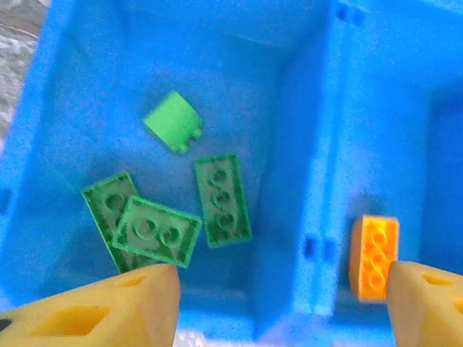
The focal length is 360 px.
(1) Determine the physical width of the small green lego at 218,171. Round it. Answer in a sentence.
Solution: The physical width of the small green lego at 218,171 comes out to 0.03 m.
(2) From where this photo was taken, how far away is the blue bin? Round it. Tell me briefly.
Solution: The camera depth at the blue bin is 0.33 m.
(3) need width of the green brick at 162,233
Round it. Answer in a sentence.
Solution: To fit around the green brick at 162,233, the fingers should spread 0.03 m.
